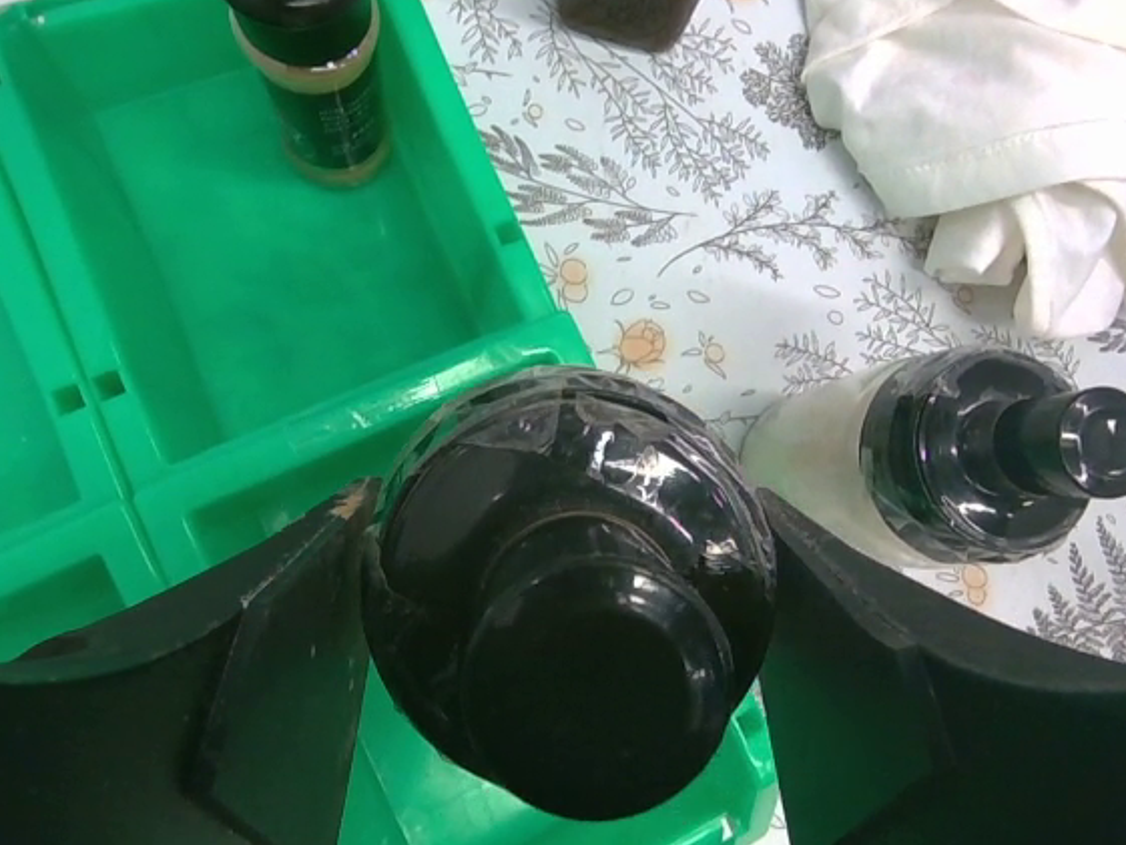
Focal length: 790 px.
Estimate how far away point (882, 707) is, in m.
0.080
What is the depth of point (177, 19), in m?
0.258
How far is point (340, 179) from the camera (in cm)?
28.5
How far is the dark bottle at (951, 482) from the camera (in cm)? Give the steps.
Actual size ≈ 5.6 cm
Endpoints: (945, 353), (956, 563)
Apparent size = sqrt((956 - 945)^2 + (563 - 353)^2) = 210 px
Depth = focal length * actual size / apparent size = 790 * 5.6 / 210 = 21.1 cm
